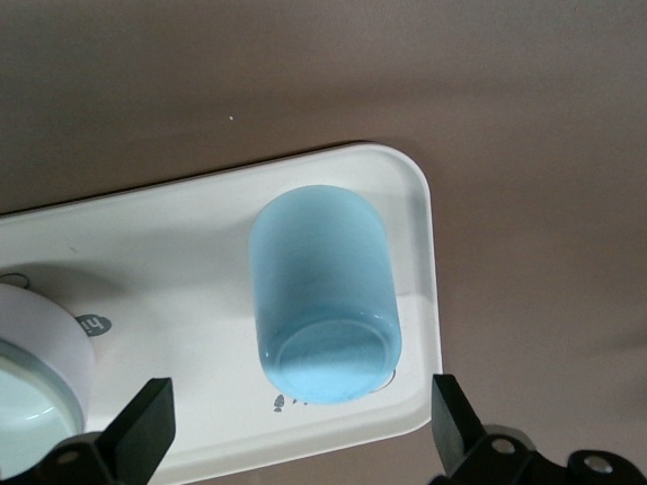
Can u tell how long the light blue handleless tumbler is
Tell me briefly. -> 10.3 centimeters, roughly.
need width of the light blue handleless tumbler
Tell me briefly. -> Looks like 5.9 centimeters.
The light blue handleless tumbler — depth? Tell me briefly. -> Depth: 16.0 centimeters.
